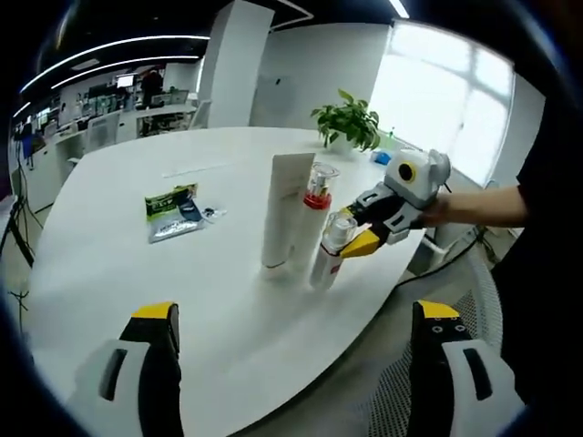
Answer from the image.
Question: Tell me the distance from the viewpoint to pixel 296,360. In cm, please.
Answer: ~18.9 cm

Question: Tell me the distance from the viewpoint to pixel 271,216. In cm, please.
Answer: ~21.2 cm

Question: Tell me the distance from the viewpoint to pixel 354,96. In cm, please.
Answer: ~213.4 cm

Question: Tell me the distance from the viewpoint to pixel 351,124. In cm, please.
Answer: ~85.3 cm

